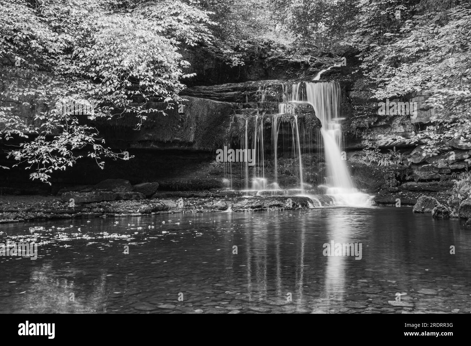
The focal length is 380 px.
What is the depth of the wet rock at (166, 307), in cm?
416.4
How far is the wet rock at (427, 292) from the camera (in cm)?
463.1
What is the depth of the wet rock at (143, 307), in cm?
414.8
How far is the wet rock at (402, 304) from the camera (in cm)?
417.2
